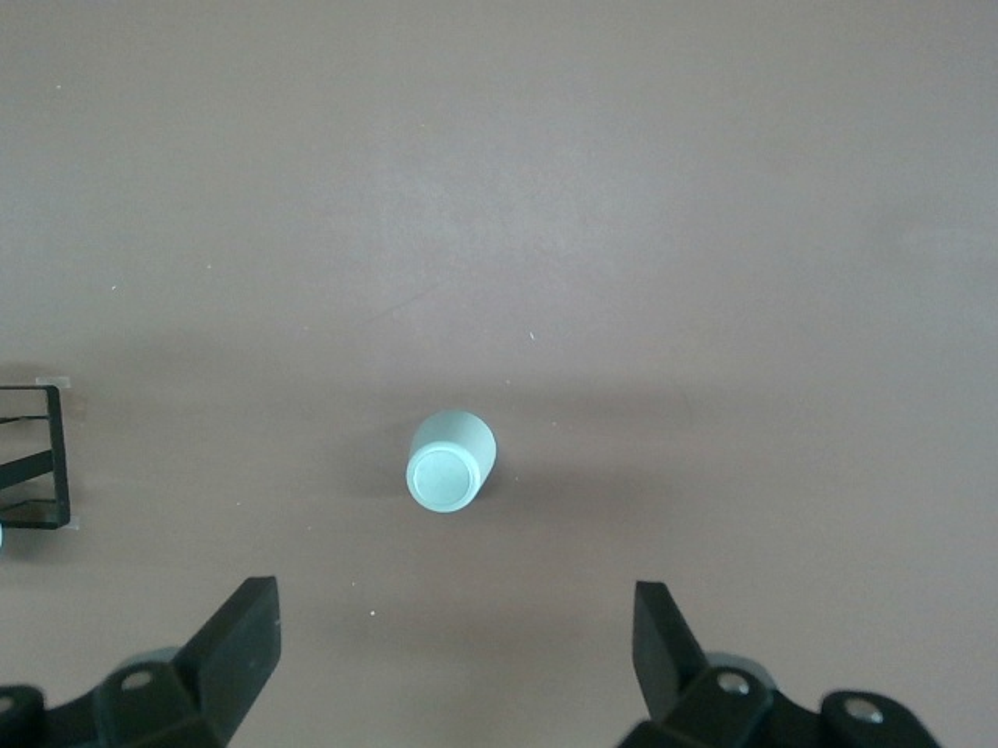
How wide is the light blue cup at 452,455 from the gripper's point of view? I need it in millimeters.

63

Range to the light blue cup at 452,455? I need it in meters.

0.457

